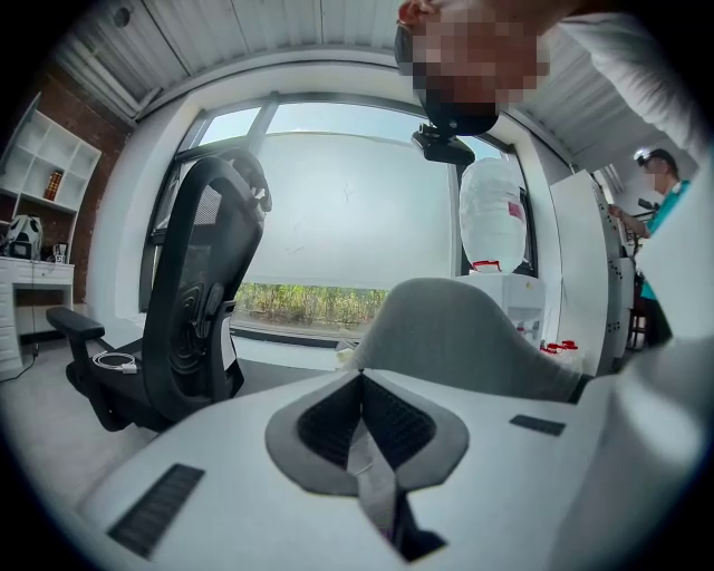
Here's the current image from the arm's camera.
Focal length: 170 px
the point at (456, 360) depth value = 298 millimeters.
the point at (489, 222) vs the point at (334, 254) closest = The point at (489, 222).
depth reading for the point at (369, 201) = 1092 millimeters.
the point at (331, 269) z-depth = 1078 millimeters.
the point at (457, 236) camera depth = 1086 millimeters.
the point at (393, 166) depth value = 1100 millimeters.
